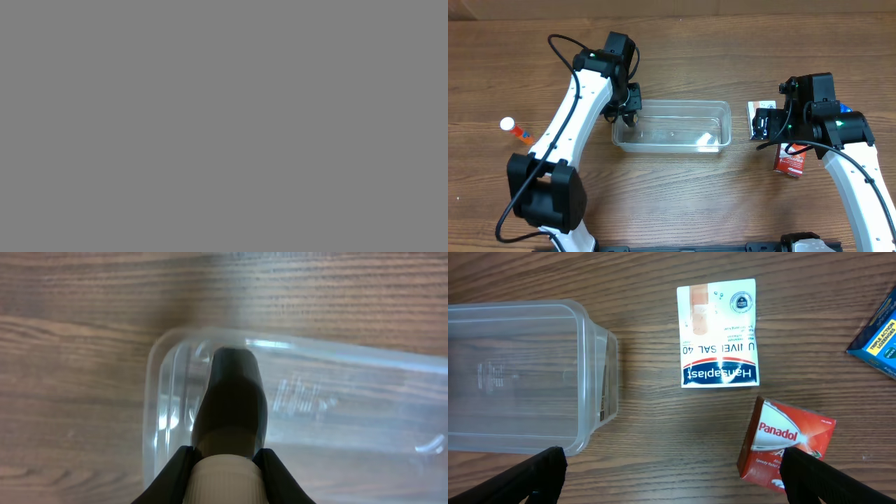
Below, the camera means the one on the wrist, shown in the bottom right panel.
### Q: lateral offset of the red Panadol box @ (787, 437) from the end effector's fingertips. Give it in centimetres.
right by 11.7

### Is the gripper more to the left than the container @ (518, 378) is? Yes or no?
No

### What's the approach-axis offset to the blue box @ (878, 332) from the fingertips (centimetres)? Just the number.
13.9

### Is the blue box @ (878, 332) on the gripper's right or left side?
right

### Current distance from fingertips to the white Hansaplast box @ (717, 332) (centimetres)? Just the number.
16.4

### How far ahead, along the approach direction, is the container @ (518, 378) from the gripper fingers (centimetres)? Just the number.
21.0

